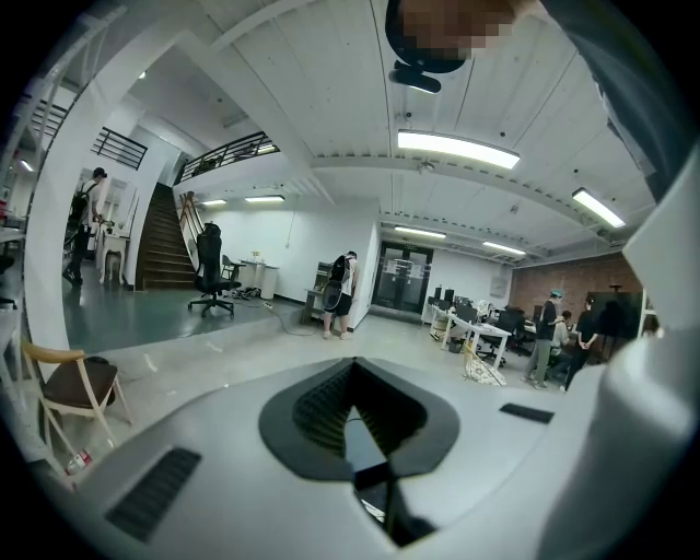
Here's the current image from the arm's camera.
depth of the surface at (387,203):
3.3 m.
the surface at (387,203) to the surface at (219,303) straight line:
3.5 m.
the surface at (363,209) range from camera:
3.2 m.
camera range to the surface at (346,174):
2.5 m.
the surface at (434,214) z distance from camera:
3.3 m.
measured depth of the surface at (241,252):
3.7 m.
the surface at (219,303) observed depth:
1.8 m.
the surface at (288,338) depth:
2.3 m.
